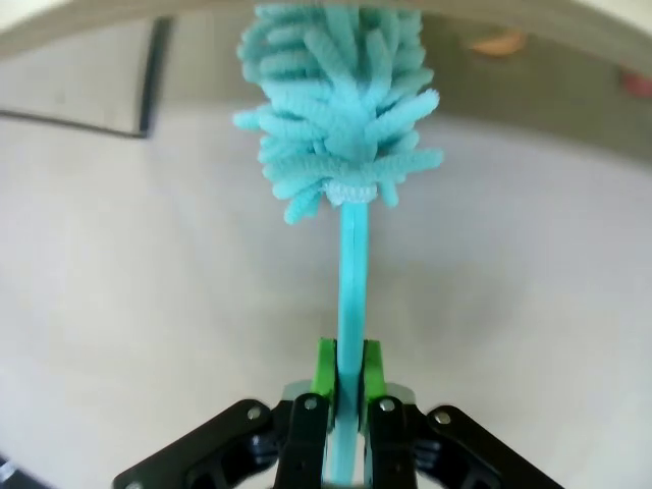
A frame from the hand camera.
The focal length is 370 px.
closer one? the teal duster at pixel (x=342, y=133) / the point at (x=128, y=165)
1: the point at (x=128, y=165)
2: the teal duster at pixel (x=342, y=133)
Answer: 2
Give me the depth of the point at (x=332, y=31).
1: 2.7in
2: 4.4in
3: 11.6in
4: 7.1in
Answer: 2
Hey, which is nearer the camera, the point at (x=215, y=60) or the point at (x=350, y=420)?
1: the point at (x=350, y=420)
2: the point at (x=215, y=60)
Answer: 1
